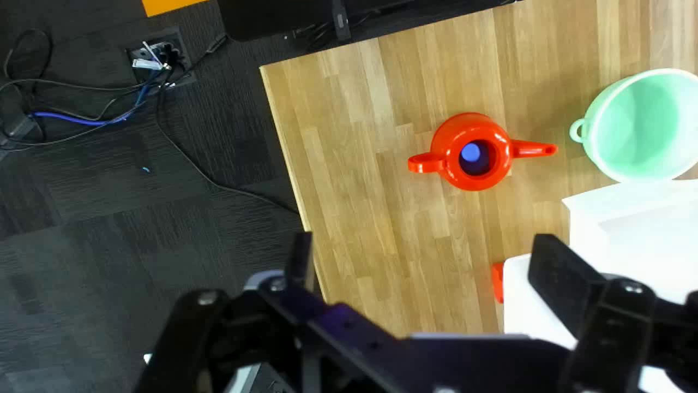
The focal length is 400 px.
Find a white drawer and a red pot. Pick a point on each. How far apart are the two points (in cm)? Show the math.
White drawer: at (627, 198), depth ≈ 36.1 cm
Red pot: at (451, 150), depth ≈ 53.9 cm
Difference in the image plane ≈ 13.0 cm
Depth difference = 53.9 - 36.1 = 17.8 cm
Total distance = √(difference in the image plane² + depth difference²) = √(13.0² + 17.8²) = 22.0 cm
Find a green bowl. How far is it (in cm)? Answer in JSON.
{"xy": [644, 125], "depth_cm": 60.7}
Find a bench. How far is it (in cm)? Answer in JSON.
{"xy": [349, 164], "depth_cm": 64.3}
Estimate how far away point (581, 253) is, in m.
0.402
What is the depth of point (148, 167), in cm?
146.5
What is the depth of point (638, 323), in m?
0.092
